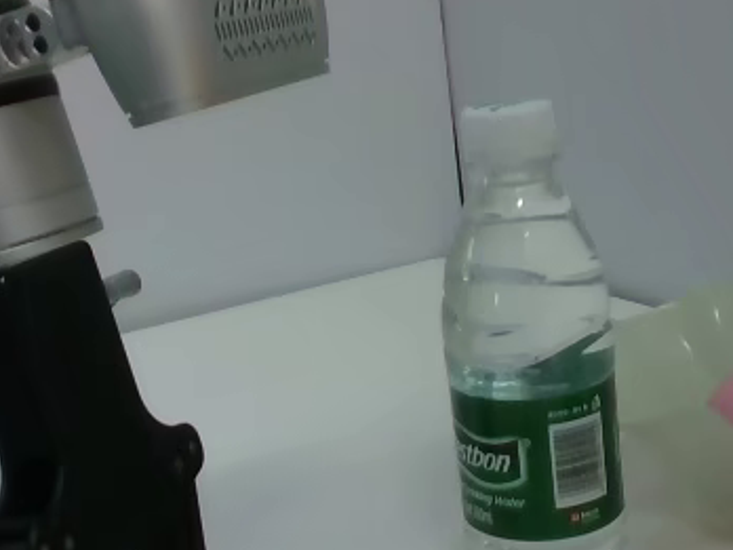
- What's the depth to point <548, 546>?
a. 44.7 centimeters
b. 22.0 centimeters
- a. 44.7 centimeters
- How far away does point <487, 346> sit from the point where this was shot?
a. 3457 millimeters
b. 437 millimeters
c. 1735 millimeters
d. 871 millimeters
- b. 437 millimeters
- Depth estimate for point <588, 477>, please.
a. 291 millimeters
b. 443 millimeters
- b. 443 millimeters
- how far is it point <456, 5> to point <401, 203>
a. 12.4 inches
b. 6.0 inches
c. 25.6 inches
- b. 6.0 inches
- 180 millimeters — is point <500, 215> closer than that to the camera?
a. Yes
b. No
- b. No
